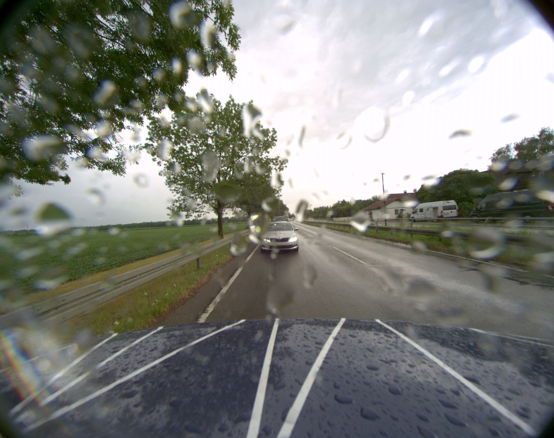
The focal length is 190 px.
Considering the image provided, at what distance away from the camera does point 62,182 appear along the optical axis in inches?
198

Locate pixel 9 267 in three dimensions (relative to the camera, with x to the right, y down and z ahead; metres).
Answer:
(-19.89, 3.44, 14.44)

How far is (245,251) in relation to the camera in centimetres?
1021

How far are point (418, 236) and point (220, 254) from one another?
10175mm

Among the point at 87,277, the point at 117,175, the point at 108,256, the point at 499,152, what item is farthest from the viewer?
the point at 499,152

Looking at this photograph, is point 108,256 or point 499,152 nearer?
point 108,256

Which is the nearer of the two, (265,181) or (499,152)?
(265,181)

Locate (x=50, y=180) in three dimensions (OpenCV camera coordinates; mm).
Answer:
(-5578, -1001, 4773)

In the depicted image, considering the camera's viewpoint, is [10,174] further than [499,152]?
No

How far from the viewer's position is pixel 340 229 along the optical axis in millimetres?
22554

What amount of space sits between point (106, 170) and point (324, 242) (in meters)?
11.1

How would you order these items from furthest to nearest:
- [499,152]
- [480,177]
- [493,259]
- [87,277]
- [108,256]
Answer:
[499,152], [480,177], [108,256], [87,277], [493,259]

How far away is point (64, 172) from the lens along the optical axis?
5863 millimetres

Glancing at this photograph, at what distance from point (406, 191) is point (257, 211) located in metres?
43.6

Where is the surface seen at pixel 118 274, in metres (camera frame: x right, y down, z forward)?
(-8.90, 2.97, 10.83)

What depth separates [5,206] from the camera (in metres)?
4.94

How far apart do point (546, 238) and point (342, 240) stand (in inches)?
324

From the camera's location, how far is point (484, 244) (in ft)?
22.7

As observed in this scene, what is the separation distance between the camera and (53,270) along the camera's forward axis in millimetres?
11940

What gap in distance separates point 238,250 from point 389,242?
9.10 m

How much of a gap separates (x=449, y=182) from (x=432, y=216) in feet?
18.9

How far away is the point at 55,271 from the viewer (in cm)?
1159

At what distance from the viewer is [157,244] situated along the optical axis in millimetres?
23773
